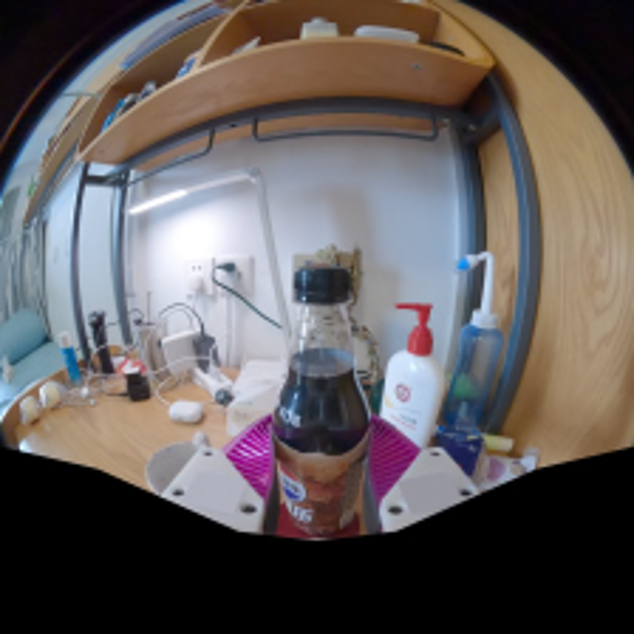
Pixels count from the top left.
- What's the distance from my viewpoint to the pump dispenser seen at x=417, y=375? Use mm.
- 237 mm.
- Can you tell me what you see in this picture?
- I see a bottle of dark drink held at my gripper in front of a cluttered wooden desk, with a lit lamp, cables, other bottles and a shelf overhead.
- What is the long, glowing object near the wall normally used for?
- It is a lamp used to light up the desk.
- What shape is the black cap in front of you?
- Round, like a short cylinder
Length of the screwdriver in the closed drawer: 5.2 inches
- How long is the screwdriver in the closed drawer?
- 5.2 inches
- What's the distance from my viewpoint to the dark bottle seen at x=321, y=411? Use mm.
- 112 mm.
